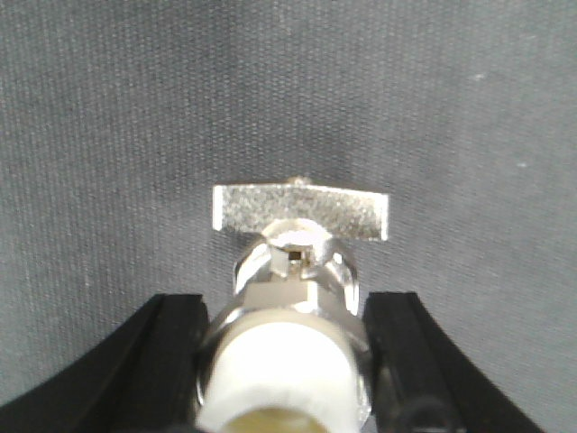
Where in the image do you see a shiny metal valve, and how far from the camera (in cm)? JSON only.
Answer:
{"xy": [297, 271], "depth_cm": 11.4}

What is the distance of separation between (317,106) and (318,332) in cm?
7.5

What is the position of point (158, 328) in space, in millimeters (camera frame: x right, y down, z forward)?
(-25, 27, 92)

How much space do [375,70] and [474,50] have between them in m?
0.029

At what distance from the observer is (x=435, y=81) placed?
0.136m

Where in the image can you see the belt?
[109, 108]

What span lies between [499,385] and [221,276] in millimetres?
109

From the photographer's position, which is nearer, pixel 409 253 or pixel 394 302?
pixel 394 302

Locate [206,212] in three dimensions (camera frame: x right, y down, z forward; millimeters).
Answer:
(-24, 5, 149)

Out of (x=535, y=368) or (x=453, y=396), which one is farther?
(x=535, y=368)

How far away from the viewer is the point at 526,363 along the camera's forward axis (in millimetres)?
161

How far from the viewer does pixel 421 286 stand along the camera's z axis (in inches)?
6.07

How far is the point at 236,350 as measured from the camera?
0.287ft

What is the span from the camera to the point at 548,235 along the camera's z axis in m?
0.148

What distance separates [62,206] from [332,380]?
0.378 feet

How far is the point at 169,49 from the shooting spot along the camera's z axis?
0.140 meters

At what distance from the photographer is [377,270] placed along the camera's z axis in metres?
0.152

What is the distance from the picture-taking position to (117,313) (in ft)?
0.543

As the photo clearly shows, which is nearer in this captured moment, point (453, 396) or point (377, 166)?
point (453, 396)
